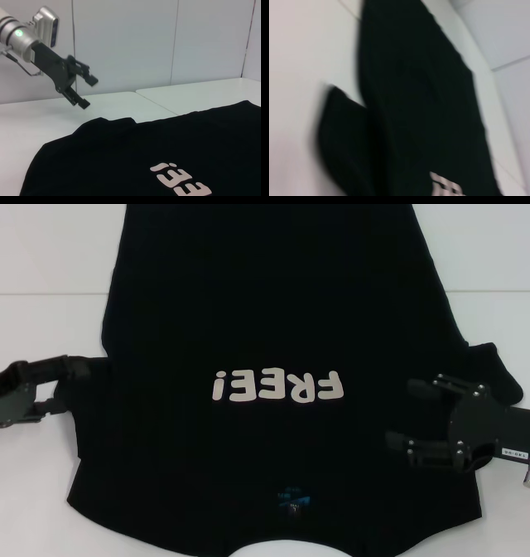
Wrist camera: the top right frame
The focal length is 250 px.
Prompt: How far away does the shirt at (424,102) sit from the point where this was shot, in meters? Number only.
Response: 0.446

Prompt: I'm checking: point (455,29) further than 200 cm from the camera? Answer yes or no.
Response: no

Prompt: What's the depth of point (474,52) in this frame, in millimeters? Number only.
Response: 1035

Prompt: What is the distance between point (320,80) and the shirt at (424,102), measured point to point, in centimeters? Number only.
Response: 23.0

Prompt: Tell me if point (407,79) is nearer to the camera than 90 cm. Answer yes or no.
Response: yes

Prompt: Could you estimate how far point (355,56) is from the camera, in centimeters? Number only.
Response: 32.5

